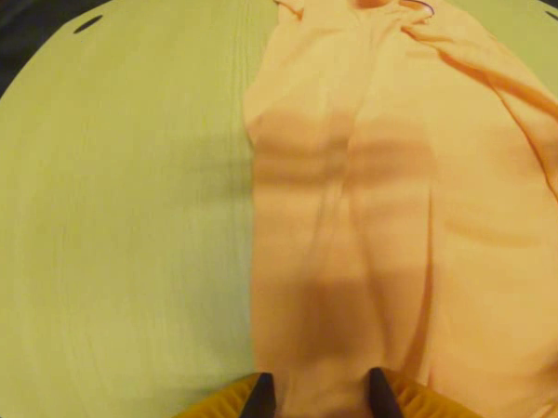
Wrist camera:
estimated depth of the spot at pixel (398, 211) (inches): 5.7
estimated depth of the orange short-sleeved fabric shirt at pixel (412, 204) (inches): 5.7
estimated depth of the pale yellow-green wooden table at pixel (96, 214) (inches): 6.6
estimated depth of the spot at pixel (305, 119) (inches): 6.6
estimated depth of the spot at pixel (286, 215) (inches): 6.0
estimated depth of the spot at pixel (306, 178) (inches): 6.2
